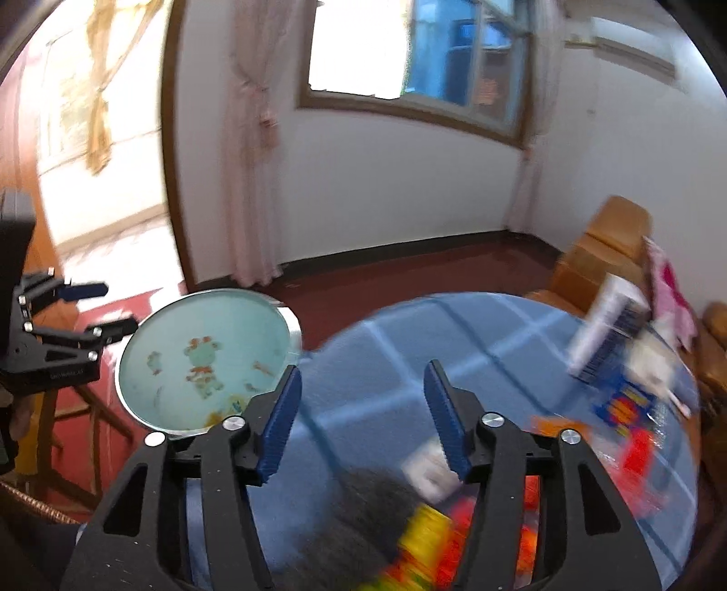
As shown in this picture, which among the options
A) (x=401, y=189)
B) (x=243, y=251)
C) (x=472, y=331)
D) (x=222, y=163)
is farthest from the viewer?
(x=401, y=189)

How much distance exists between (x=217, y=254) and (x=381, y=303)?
2.669 ft

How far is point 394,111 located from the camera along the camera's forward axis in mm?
1154

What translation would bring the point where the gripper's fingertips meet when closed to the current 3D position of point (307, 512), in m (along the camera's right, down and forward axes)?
(-0.036, 0.107, 0.017)

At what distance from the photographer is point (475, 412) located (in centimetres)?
8.0

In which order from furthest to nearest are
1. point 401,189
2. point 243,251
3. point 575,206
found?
1. point 575,206
2. point 401,189
3. point 243,251

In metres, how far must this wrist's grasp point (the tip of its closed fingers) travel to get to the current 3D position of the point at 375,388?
0.122

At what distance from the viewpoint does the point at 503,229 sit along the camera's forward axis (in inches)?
86.75

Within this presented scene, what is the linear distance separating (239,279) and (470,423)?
3.964 ft

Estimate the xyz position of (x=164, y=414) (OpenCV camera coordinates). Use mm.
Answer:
(-263, 157, 286)

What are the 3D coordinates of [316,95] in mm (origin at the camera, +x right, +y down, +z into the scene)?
(-184, -853, 948)

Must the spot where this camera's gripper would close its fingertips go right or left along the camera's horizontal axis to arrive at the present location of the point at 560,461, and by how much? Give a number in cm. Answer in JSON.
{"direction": "right", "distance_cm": 5.3}

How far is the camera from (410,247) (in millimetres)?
1746

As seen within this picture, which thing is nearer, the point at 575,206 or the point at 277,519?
the point at 277,519

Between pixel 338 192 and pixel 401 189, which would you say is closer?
pixel 338 192

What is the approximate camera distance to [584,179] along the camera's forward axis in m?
1.584

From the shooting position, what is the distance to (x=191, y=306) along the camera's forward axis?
1.093ft

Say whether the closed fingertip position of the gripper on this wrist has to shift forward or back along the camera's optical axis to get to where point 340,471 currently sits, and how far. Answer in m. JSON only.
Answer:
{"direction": "forward", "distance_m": 0.046}

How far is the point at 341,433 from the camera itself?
0.663 ft

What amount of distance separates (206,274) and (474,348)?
1.200m

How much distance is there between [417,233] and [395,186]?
15.57 inches

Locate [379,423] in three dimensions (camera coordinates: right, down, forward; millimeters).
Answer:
(16, 103, 213)

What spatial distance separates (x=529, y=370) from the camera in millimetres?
276

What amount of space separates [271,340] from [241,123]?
84.9 cm

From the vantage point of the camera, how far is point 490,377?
0.266 m

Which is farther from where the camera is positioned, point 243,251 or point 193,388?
point 243,251

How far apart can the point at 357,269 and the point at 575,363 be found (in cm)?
137.7
